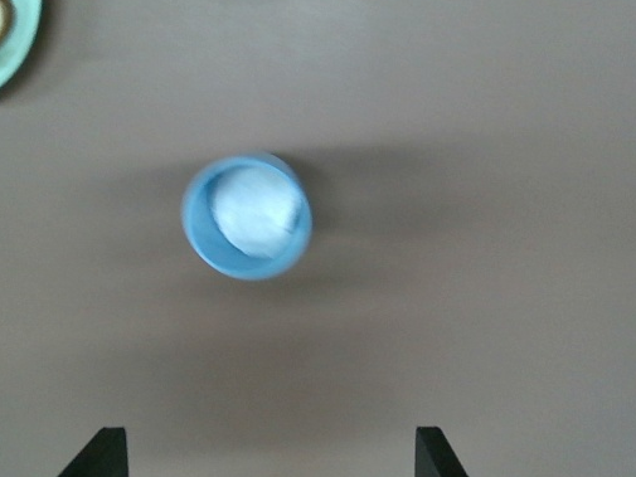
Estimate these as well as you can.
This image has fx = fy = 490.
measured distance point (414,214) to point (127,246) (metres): 0.25
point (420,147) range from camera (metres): 0.40
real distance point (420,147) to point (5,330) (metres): 0.41
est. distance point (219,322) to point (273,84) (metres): 0.22
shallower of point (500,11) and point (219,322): point (500,11)
